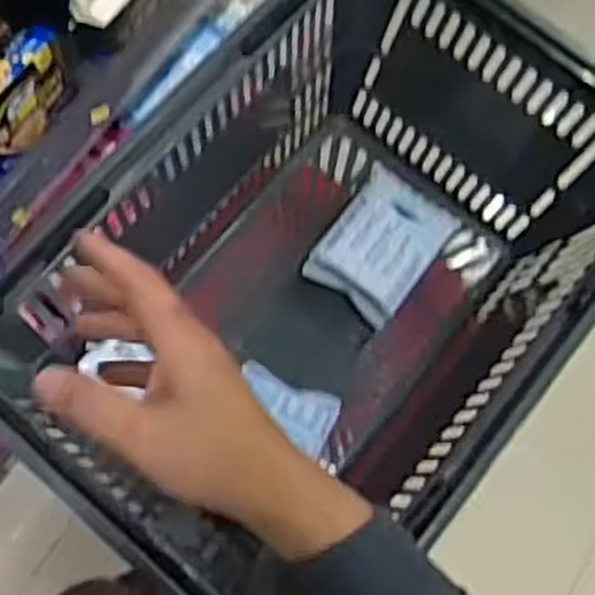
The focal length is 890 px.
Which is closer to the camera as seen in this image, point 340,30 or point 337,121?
point 340,30

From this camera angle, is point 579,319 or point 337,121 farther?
point 337,121

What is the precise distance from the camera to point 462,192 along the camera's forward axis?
32.80 inches

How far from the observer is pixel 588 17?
1.62 metres

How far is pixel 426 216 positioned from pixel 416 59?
148 millimetres

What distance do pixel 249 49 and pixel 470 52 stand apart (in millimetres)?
182

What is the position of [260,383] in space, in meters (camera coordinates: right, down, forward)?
(-0.032, 0.071, 0.754)

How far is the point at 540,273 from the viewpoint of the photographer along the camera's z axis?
2.419 ft

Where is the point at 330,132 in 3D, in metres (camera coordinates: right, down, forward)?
(0.033, -0.163, 0.867)

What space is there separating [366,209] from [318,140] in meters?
0.11

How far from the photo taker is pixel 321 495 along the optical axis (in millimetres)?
361

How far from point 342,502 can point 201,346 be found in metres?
0.09

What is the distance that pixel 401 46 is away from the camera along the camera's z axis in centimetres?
74.0

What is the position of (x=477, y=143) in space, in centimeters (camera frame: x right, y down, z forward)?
(15.9, -13.7, 78.1)

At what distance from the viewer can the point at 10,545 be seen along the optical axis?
1224mm

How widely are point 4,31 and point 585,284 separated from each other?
486 millimetres

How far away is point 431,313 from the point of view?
2.845 ft

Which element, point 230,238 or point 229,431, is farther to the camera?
point 230,238

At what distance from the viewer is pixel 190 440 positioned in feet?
1.19

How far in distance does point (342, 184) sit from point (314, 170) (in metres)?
0.03

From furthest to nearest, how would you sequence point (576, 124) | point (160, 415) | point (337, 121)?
point (337, 121), point (576, 124), point (160, 415)

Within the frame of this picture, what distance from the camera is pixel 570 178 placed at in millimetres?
732

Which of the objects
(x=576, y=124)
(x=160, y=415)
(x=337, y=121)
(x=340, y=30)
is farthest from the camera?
(x=337, y=121)
